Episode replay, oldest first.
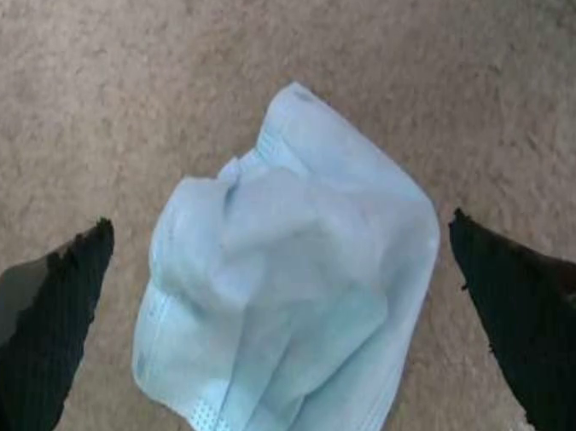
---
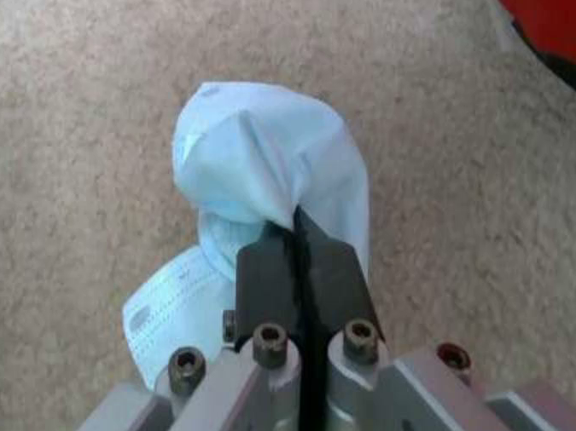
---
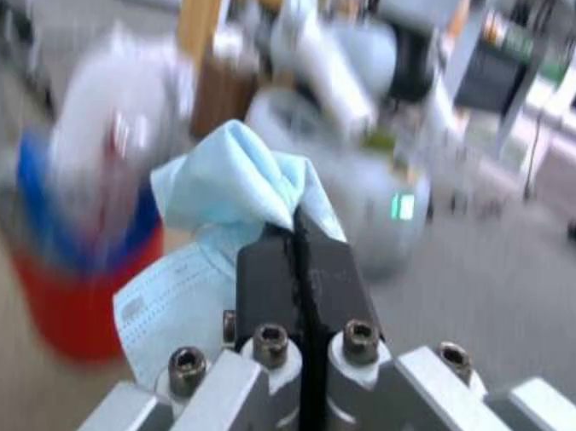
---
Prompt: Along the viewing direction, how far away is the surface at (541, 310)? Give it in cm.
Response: Depth: 118.0 cm.

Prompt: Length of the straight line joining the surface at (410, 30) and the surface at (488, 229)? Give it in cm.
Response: Estimated: 61.7 cm.

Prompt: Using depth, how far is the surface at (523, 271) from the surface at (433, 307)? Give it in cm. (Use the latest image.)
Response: About 49.5 cm apart.

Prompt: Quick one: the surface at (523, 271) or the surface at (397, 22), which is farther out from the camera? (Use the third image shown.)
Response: That would be the surface at (523, 271).

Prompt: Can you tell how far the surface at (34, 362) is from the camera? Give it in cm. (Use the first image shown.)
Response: Its depth is about 7.6 cm.

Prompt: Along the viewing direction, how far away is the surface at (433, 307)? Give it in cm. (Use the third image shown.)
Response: 99.0 cm.

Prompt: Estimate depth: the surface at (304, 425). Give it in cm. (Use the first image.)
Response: It's 13.5 cm away.

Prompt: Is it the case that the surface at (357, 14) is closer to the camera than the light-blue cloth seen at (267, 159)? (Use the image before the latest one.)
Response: No.

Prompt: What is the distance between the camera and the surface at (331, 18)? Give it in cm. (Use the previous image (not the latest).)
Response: It's roughly 23.1 cm from the lens.

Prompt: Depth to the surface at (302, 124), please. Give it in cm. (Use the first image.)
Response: The camera is 15.9 cm from the surface at (302, 124).

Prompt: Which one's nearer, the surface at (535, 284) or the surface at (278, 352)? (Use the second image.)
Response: It's the surface at (278, 352).

